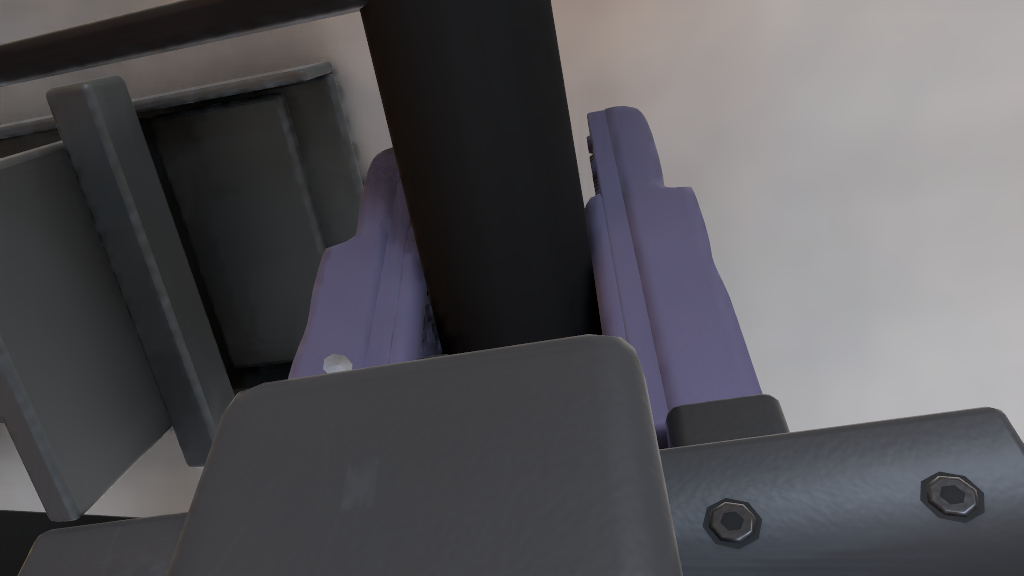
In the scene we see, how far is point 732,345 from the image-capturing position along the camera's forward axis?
0.095m

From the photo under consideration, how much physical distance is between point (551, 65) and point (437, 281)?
1.34 inches

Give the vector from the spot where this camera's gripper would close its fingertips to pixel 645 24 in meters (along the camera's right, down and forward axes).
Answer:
(0.032, -0.045, 0.038)

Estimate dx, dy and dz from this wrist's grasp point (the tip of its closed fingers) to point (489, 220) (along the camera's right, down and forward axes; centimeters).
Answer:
(-0.4, 1.1, -5.1)

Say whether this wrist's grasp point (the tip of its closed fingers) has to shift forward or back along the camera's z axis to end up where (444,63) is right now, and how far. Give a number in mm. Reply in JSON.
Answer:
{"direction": "back", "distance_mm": 58}

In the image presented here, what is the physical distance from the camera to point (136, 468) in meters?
0.270

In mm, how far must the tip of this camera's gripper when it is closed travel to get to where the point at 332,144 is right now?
77

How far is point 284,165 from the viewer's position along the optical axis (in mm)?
210

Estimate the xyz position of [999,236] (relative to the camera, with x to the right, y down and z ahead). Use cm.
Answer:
(12.4, -1.3, 20.2)

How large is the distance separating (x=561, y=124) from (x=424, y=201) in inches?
0.85

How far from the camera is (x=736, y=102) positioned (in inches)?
7.83

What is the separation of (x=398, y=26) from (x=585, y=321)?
4.8 cm

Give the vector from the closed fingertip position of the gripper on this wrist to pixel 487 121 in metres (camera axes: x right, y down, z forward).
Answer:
(-0.004, -0.002, -0.055)

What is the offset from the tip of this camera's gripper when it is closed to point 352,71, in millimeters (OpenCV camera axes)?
(-43, -37, 52)

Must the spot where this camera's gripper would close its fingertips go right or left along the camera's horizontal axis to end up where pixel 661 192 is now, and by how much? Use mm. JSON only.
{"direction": "right", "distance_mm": 22}

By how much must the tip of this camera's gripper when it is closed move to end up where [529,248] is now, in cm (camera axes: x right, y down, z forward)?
(0.1, 1.4, -4.9)

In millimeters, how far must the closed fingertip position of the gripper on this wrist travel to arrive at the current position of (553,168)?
49

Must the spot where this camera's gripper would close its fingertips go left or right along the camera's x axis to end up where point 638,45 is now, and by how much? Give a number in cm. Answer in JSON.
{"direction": "right", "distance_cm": 3.0}

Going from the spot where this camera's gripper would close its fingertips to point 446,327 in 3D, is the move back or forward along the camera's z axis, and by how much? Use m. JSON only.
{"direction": "back", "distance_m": 0.040}

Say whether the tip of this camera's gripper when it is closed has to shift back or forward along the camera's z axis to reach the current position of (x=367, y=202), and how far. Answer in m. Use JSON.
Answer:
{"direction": "back", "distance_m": 0.020}
